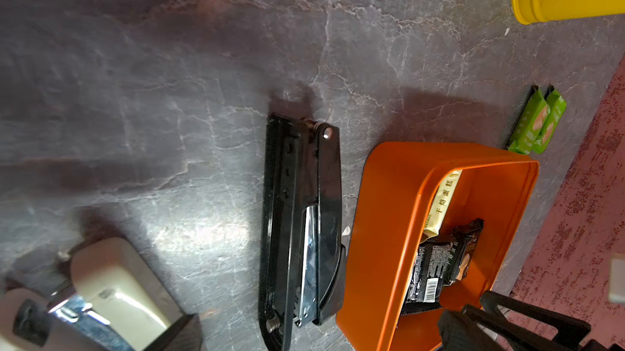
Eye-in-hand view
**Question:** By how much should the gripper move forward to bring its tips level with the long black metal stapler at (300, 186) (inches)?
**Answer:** 2.3in

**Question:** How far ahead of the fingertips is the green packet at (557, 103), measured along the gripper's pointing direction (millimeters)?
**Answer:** 287mm

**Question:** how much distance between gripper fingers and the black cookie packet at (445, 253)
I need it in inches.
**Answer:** 8.0in

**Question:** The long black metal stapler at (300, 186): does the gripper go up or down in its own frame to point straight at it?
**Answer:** up

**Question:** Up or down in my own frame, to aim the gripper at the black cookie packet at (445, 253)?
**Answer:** down

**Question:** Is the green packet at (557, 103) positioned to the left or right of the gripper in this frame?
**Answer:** right

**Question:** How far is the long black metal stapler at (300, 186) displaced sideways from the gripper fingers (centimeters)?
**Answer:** 1.1cm to the left

